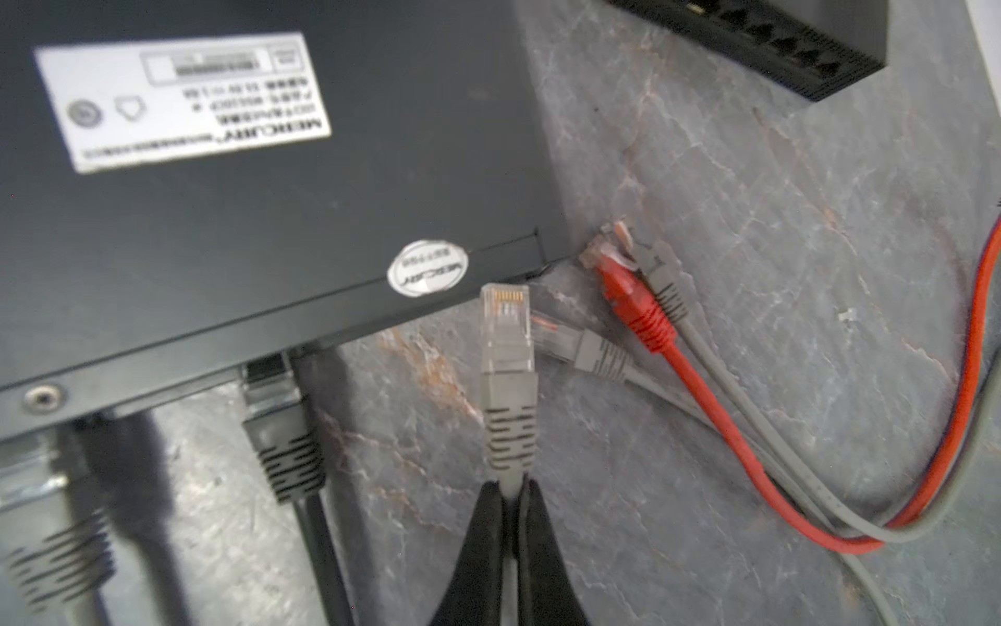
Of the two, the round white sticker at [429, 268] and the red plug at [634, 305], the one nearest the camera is the round white sticker.
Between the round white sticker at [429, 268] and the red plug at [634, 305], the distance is 7 centimetres.
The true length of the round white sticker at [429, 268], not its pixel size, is 2 centimetres.
